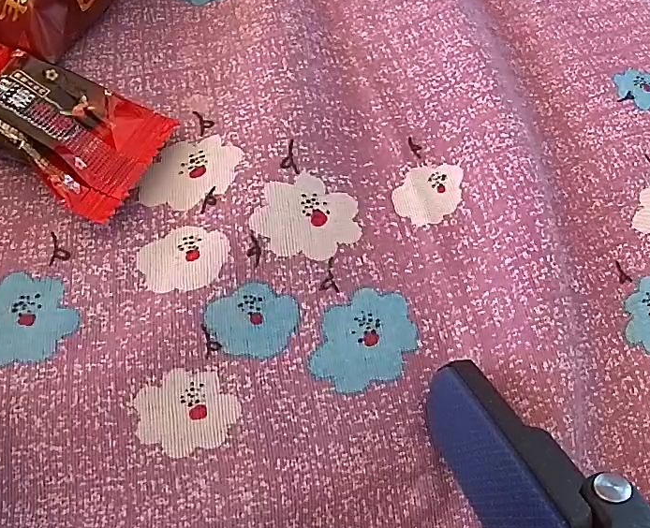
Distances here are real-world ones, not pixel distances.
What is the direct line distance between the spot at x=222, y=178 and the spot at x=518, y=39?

5.0 inches

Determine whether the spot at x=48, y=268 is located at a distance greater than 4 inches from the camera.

yes

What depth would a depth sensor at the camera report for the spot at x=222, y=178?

5.5 inches

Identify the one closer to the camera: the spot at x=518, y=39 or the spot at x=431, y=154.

the spot at x=431, y=154

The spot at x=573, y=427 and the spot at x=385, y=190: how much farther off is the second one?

1.5 inches

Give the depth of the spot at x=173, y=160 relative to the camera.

5.6 inches

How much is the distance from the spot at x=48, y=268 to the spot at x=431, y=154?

4.1 inches

